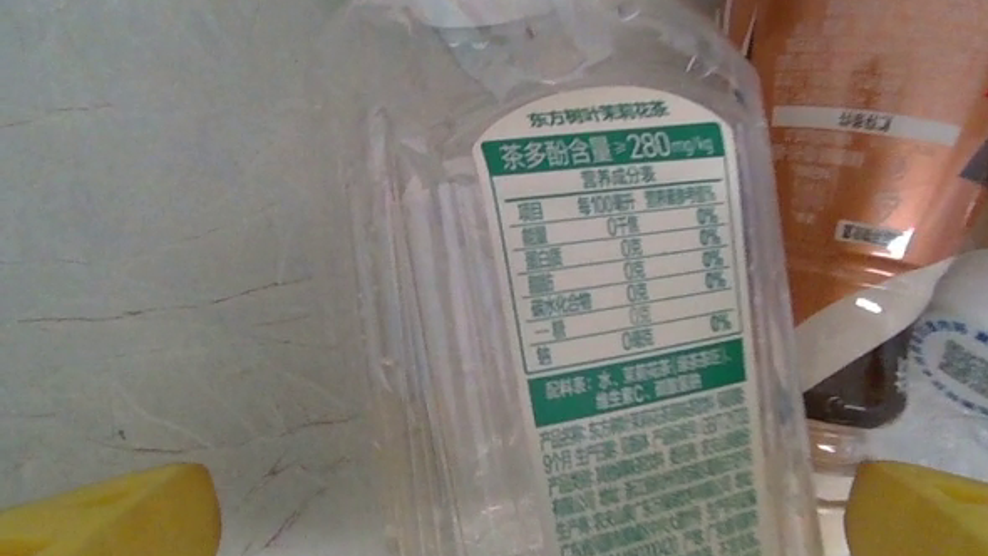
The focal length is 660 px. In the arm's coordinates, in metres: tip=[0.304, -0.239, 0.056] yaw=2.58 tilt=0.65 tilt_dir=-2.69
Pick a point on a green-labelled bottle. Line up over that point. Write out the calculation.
Green-labelled bottle: pixel (603, 384)
Spot straight below the gripper: (531, 500)
Gap right in the image ≈ -0.003 m
Gap up in the image ≈ 0.019 m
Image right, in the arm's axes = (cos(yaw), sin(yaw)) = (cos(2.58), sin(2.58)) = (-0.846, 0.533)
Image up, in the arm's axes = (-sin(yaw), cos(yaw)) = (-0.533, -0.846)
Move = gap right × image right + gap up × image up = -0.003 × (-0.846, 0.533) + 0.019 × (-0.533, -0.846) = (-0.008, -0.018) m
Target = tip + move = (0.304, -0.239) + (-0.008, -0.018) = (0.296, -0.257) m
Distance to move = √((-0.008)² + (-0.018)²) = 0.01970 m
Already lined up (within 0.02 m)? 0.01970 < 0.02, so yes
